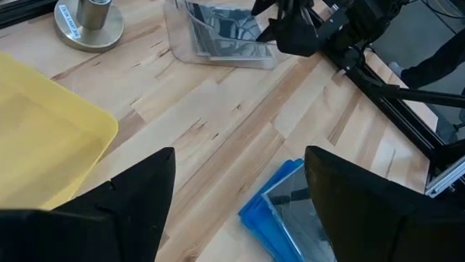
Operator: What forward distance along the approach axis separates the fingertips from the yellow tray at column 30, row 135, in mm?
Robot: 200 millimeters
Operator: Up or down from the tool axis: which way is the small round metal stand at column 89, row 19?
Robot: up
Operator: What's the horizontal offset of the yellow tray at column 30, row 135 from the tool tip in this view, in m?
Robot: 0.24 meters to the left
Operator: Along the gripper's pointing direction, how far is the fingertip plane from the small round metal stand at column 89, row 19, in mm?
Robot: 303 millimeters
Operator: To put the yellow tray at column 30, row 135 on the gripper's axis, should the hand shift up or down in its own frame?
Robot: down
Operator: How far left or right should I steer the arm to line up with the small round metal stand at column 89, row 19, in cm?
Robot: 19 centimeters to the left
